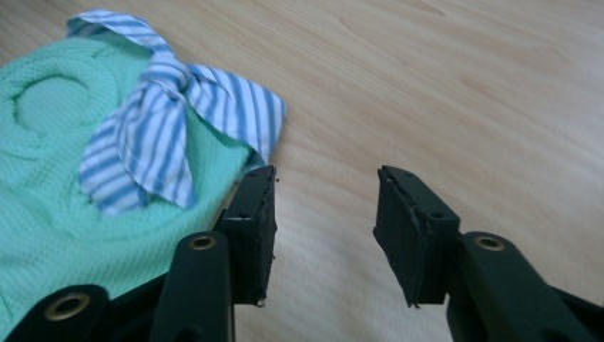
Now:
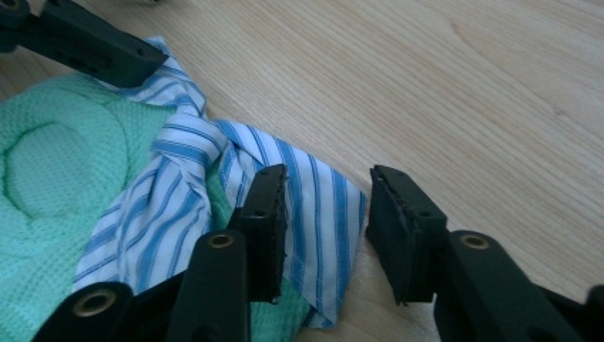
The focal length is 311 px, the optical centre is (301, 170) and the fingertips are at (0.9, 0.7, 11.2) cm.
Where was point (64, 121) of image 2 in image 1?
[65, 72]
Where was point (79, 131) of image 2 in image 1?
[77, 77]
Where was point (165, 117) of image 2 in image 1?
[148, 60]
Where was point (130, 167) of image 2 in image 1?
[121, 95]
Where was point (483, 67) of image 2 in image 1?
[359, 41]
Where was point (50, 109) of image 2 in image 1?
[52, 63]
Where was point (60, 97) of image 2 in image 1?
[60, 54]
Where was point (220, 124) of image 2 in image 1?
[188, 66]
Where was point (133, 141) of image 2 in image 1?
[121, 81]
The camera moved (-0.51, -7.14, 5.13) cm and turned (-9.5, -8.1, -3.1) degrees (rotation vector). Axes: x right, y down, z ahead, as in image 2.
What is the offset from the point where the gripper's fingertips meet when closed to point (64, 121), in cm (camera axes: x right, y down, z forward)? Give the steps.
In image 1: (65, 72)
Lens distortion: small
Corrected for the turn = (65, 72) rotated by (9.5, 8.1, 3.1) degrees = (122, 12)
Disparity in y = 12 - 121 = -109 px
Pixels from centre = 12 - 170 = -158 px
Depth = (focal length × move down - pixels from centre × move ahead) / disparity = (311 × (-7.14) - (-158) × 5.13) / (-109) = (-2220.54 - (-810.54)) / (-109) = -1410 / (-109) = 12.9 cm
Right of the camera = (x - centre x) × depth / focal length = (64 - 301) × 12.9 / 311 = -9.8 cm
Down from the camera = (y - centre y) × depth / focal length = (121 - 170) × 12.9 / 311 = -2.0 cm
From the fingertips = (right, down, depth) - fingertips = (-9.8, -2.0, 12.9) - (0.9, 0.7, 11.2) = (-10.7, -2.7, 1.7) cm
Between the fingers? no
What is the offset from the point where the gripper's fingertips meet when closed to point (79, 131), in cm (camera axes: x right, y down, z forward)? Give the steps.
In image 1: (77, 77)
Lens distortion: small
Corrected for the turn = (77, 77) rotated by (9.5, 8.1, 3.1) degrees = (132, 17)
Disparity in y = 17 - 131 = -114 px
Pixels from centre = 17 - 170 = -153 px
Depth = (focal length × move down - pixels from centre × move ahead) / disparity = (311 × (-7.14) - (-153) × 5.13) / (-114) = (-2220.54 - (-784.89)) / (-114) = -1435.65 / (-114) = 12.6 cm
Right of the camera = (x - centre x) × depth / focal length = (79 - 301) × 12.6 / 311 = -9.0 cm
Down from the camera = (y - centre y) × depth / focal length = (131 - 170) × 12.6 / 311 = -1.6 cm
From the fingertips = (right, down, depth) - fingertips = (-9.0, -1.6, 12.6) - (0.9, 0.7, 11.2) = (-9.9, -2.3, 1.4) cm
Between the fingers? no
